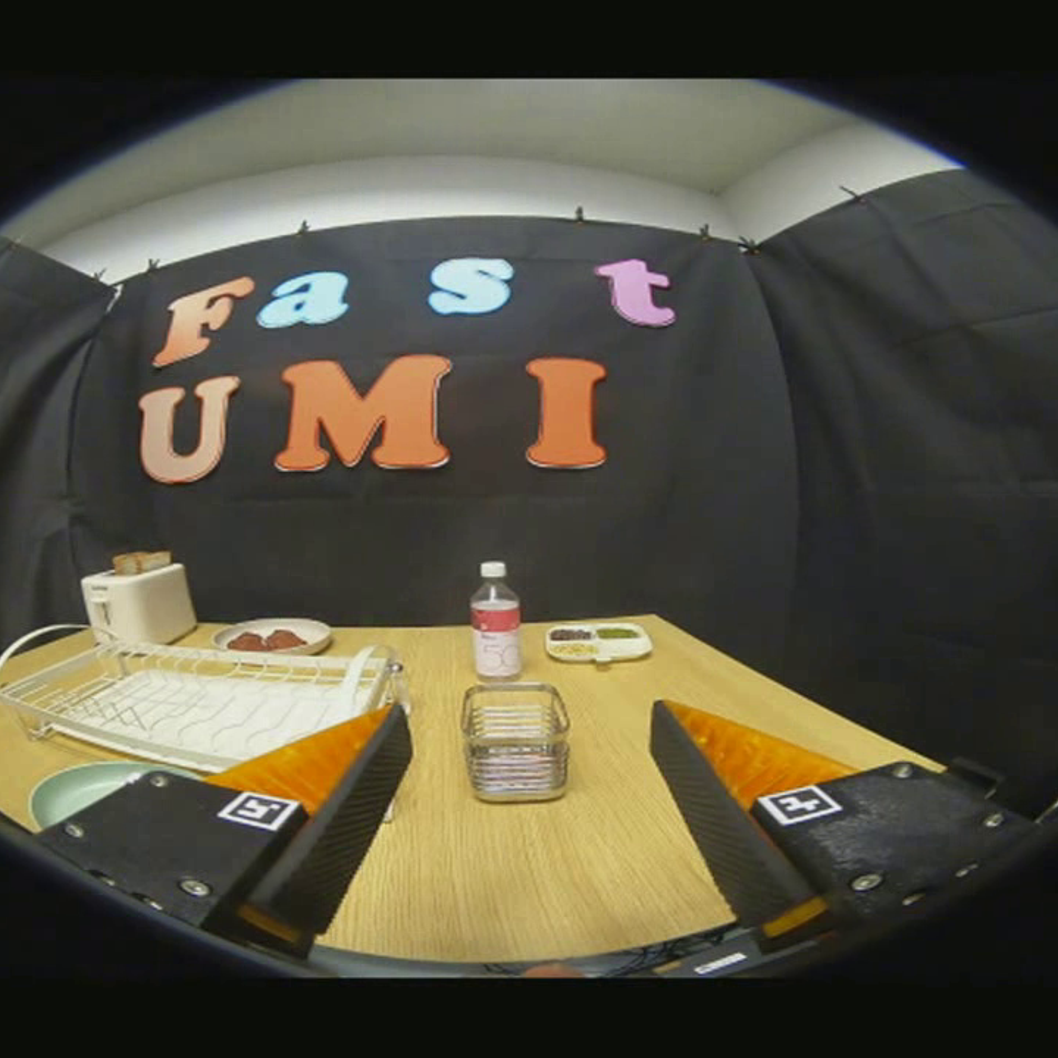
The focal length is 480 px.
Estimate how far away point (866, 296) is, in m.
0.626
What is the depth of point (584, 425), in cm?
89.8
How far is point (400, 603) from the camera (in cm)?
89.3
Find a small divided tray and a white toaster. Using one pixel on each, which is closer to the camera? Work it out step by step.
Small divided tray: at (598, 642), depth ≈ 71.0 cm
White toaster: at (140, 600), depth ≈ 57.2 cm
Compare the depths: 57.2 < 71.0
Answer: white toaster
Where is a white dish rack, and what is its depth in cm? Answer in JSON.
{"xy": [194, 703], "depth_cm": 44.9}
